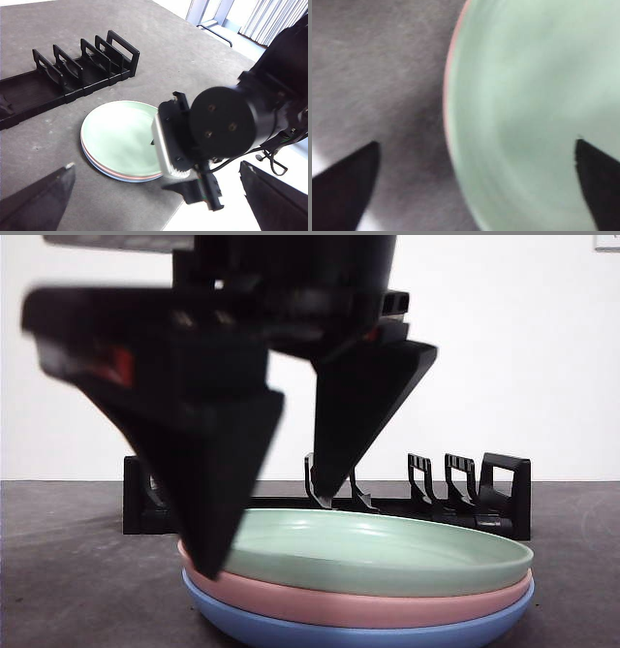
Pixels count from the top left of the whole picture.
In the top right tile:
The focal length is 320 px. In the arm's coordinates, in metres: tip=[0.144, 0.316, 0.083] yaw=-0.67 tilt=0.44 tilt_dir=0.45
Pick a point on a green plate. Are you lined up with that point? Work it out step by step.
Green plate: pixel (587, 81)
Where the gripper would land: (462, 134)
Gap right in the picture ≈ 0.080 m
Gap up in the picture ≈ 0.028 m
Picture right, in the arm's axes = (cos(yaw), sin(yaw)) = (cos(-0.67), sin(-0.67)) = (0.784, -0.621)
Picture up, in the arm's axes = (-sin(yaw), cos(yaw)) = (0.621, 0.784)
Move = gap right × picture right + gap up × picture up = 0.080 × (0.784, -0.621) + 0.028 × (0.621, 0.784) = (0.080, -0.028) m
Goal = tip + move = (0.144, 0.316) + (0.080, -0.028) = (0.224, 0.288) m
Distance to move = √(0.080² + (-0.028)²) = 0.085 m
Lined up (within 0.02 m)? 0.085 ≥ 0.02, so no
